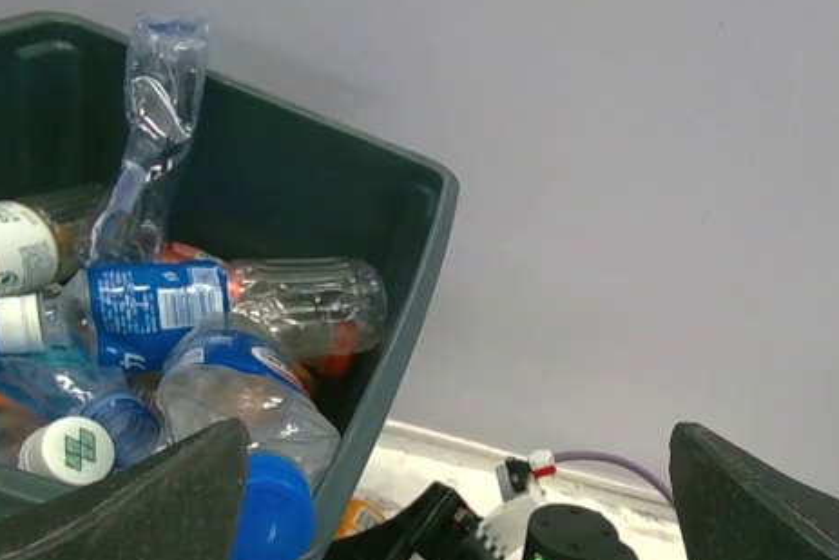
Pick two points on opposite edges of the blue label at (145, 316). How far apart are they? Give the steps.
Actual span ≈ 6.0 cm
Edge pixels: (92, 318), (210, 315)
Apparent span = √((210 − 92)² + (318 − 315)²) = 118 px
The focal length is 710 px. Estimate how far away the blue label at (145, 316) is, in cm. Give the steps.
Distance = focal length × actual span / apparent span = 710 × 6.0 / 118 = 36.1 cm
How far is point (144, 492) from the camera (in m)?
0.105
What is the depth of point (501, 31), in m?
0.514
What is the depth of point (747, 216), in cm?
60.8
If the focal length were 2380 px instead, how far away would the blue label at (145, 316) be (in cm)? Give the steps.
Distance = focal length × actual span / apparent span = 2380 × 6.0 / 118 = 121.0 cm
